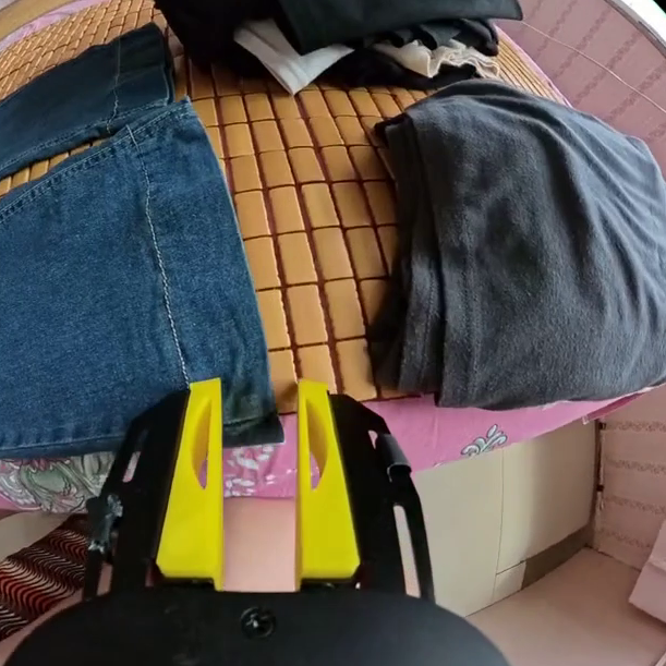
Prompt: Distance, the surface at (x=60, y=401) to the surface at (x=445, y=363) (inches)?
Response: roughly 9.2 in

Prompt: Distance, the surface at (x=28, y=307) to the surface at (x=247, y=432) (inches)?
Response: roughly 7.0 in

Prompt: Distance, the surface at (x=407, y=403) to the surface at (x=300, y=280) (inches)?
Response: roughly 4.1 in

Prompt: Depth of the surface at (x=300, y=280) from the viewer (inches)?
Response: roughly 7.7 in

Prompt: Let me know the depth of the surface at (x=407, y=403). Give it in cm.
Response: roughly 19.2 cm

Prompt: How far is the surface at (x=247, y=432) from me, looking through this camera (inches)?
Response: roughly 6.3 in

